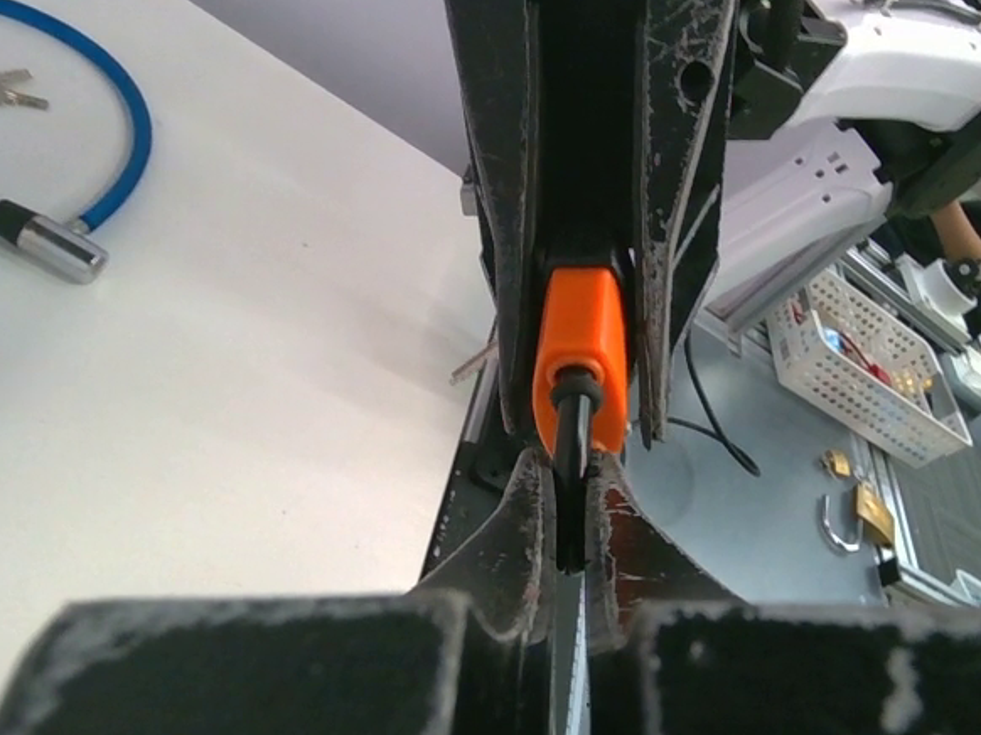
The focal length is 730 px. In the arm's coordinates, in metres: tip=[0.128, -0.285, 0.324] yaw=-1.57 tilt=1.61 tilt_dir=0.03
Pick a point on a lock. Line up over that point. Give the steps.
Lock: at (580, 331)
Going straight down, the gripper lands: below the image
Error right in the image ≈ -0.010 m
Error up in the image ≈ 0.020 m
Image right, in the arm's axes = (cos(yaw), sin(yaw)) = (cos(-1.57), sin(-1.57)) = (0.001, -1.000)
Image up, in the arm's axes = (-sin(yaw), cos(yaw)) = (1.000, 0.001)
Move = error right · image right + error up · image up = -0.010 · (0.001, -1.000) + 0.020 · (1.000, 0.001) = (0.020, 0.010) m
New position = tip + move = (0.128, -0.285) + (0.020, 0.010) = (0.148, -0.275) m
Length of the move = √(0.020² + 0.010²) = 0.022 m
Lined up to begin with (within 0.02 m)? 0.022 ≥ 0.02, so no
